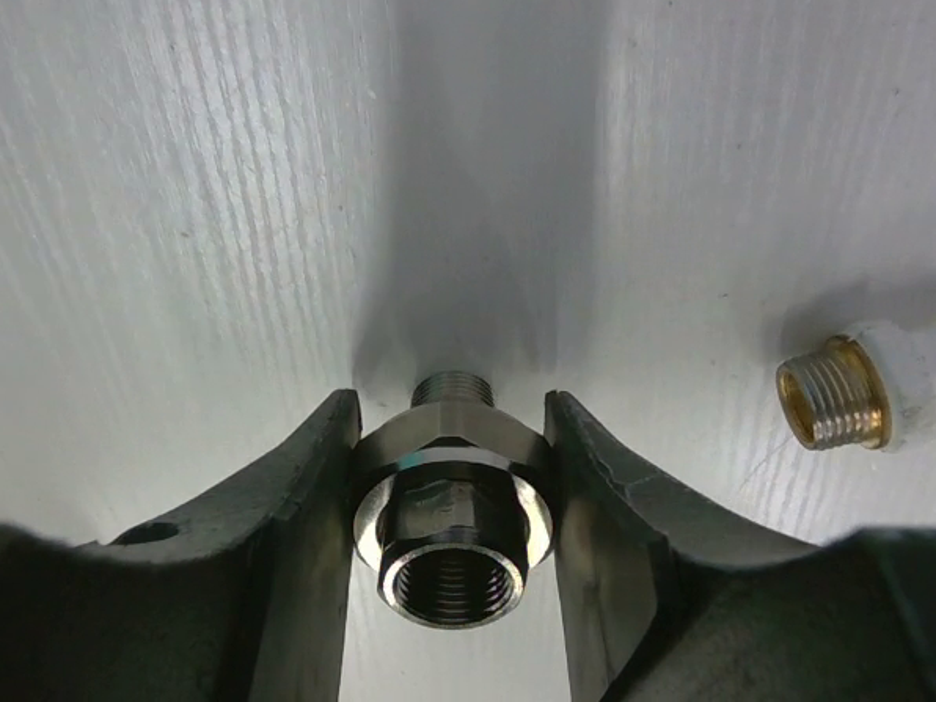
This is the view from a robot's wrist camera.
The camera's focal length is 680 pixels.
(1) To increase the gap between the brass threaded stub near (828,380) and the silver threaded fitting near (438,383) by moving only the brass threaded stub, do I sweep it right or left in the image? Return JSON.
Solution: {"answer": "right"}
(2) Which way do you tap the silver threaded fitting, left or right in this view, to open the gap between it and the brass threaded stub? Return JSON.
Solution: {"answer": "left"}
